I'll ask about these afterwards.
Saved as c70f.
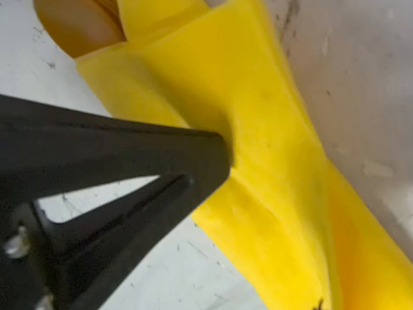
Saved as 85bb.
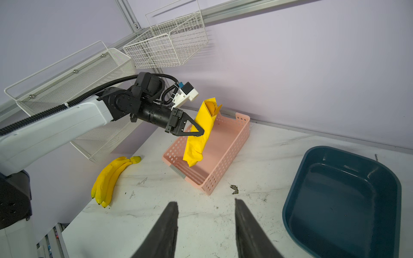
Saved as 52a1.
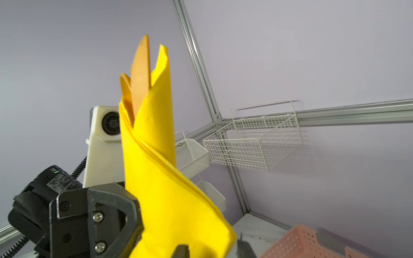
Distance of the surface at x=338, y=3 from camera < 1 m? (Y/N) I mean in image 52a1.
Y

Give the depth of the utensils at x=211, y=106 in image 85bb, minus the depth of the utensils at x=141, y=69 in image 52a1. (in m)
0.327

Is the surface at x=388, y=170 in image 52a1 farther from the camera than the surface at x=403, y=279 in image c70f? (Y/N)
Y

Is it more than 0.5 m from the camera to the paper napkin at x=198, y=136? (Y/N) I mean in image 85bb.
N

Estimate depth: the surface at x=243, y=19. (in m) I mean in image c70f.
0.110

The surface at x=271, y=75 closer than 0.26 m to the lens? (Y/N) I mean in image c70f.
Y

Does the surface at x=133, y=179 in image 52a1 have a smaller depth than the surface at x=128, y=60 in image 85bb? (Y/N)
Y

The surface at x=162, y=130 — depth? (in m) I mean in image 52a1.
0.128

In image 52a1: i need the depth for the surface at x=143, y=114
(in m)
0.126

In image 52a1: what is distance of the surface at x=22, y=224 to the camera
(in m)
0.238

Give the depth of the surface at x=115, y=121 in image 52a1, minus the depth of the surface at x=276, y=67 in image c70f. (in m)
0.098

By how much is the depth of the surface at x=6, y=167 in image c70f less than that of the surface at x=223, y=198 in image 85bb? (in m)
0.345

